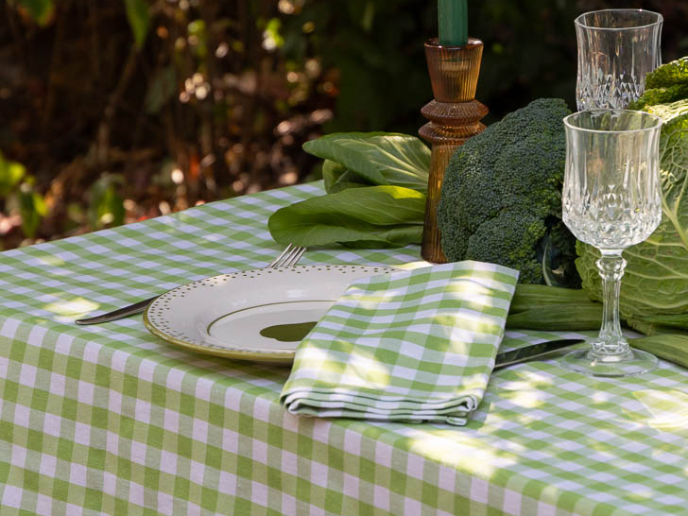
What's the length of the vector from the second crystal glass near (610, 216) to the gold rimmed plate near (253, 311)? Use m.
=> 0.30 m
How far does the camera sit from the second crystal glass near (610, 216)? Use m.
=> 1.72 m
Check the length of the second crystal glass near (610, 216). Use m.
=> 0.17 m
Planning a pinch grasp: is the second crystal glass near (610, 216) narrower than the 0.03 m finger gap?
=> No
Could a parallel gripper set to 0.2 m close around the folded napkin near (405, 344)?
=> Yes
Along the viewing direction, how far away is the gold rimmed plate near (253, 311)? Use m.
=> 1.87 m
